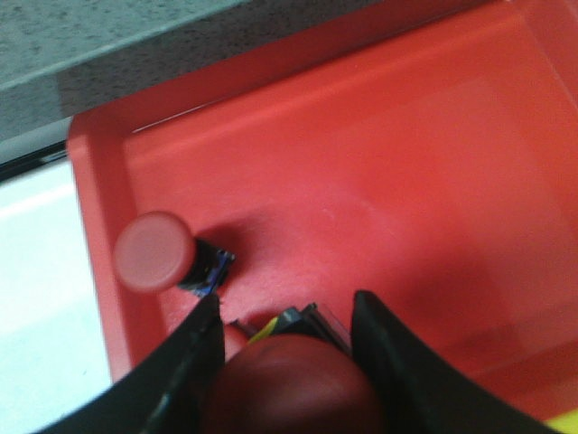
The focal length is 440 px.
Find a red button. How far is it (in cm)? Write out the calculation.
Pixel: (155, 249)
Edges: (114, 252), (195, 252)
Span in pixels = 195 - 114 = 81 px
Actual span ≈ 3.9 cm
Depth = focal length * actual span / span in pixels = 440 * 3.9 / 81 = 21.2 cm
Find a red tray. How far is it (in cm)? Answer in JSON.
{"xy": [404, 171], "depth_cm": 28.0}
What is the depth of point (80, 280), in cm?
29.1
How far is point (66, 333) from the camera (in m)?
0.281
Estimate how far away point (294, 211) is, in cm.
28.2
